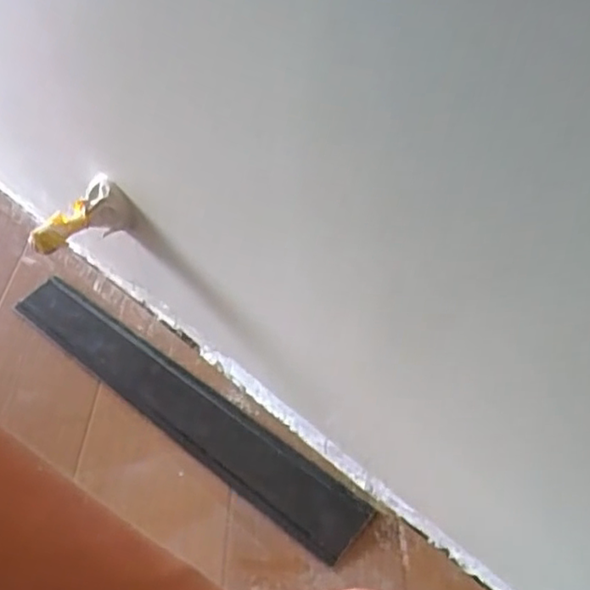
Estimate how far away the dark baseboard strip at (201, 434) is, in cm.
55.2
